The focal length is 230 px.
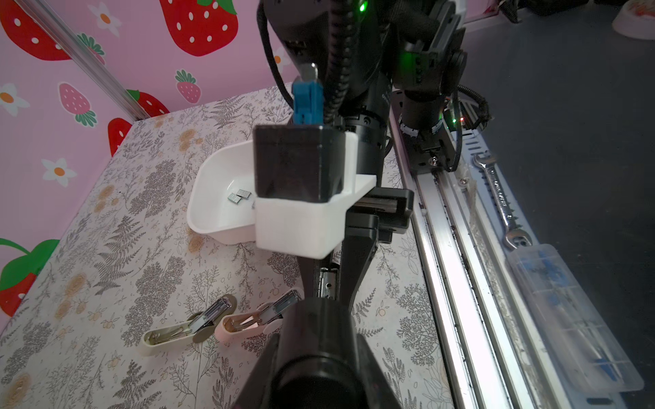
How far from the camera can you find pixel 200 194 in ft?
1.24

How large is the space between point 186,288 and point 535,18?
0.84m

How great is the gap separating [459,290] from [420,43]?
247 millimetres

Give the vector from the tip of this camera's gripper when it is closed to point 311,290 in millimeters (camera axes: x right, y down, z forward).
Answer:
(-4, 0, 68)

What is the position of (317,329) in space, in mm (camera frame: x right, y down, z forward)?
(0, 34, 72)

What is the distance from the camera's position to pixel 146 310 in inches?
14.02

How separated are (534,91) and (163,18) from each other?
0.78 metres

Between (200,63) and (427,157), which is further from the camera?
(200,63)

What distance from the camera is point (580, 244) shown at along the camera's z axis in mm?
264

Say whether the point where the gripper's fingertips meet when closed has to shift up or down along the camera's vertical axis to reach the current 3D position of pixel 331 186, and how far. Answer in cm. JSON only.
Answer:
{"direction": "up", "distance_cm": 5.9}

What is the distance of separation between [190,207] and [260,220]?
0.32m

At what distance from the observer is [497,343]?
0.24m

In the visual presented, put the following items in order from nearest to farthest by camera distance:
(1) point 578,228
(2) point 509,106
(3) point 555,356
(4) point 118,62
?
(3) point 555,356 → (1) point 578,228 → (2) point 509,106 → (4) point 118,62

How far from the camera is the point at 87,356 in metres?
0.34

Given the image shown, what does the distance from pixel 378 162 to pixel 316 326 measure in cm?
13.7

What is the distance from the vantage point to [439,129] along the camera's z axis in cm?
39.0

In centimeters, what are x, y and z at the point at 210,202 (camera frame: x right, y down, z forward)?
(-18.5, -1.9, 39.5)

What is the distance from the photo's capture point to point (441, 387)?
234 mm

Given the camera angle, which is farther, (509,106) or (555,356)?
(509,106)

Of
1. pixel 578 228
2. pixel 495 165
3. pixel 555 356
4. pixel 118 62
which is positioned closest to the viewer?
pixel 555 356

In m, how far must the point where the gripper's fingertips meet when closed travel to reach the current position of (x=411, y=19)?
0.22

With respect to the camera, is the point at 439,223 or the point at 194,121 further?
the point at 194,121

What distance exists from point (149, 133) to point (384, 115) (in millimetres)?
697

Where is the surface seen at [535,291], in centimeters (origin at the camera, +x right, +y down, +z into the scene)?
(22.8, 7.6, 24.0)

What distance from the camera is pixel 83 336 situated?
0.36 m

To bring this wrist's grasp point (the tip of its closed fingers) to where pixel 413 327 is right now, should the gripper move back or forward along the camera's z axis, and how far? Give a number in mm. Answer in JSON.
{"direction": "forward", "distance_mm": 171}

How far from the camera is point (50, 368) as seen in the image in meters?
0.34
